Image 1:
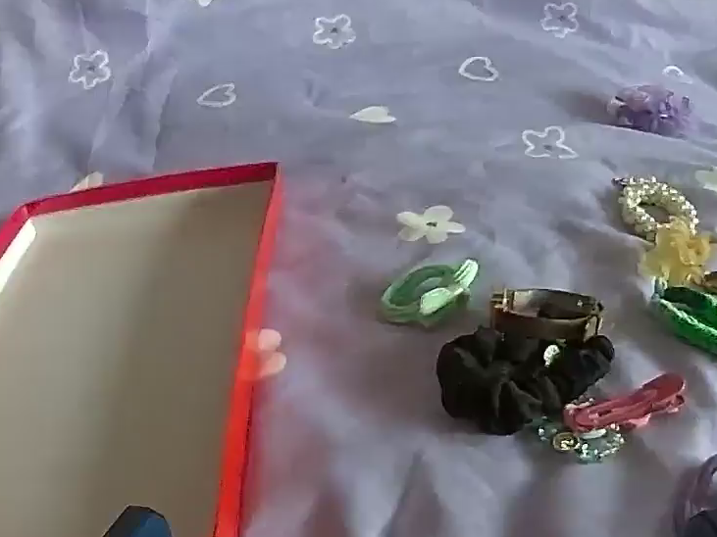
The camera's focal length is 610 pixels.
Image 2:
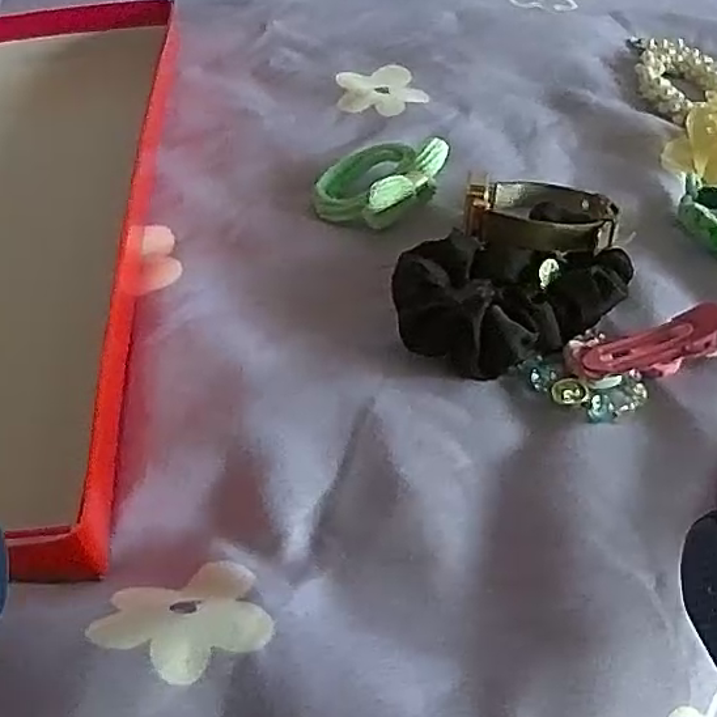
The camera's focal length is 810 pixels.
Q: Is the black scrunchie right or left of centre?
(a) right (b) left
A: (a)
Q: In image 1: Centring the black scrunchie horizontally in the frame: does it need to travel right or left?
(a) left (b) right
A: (a)
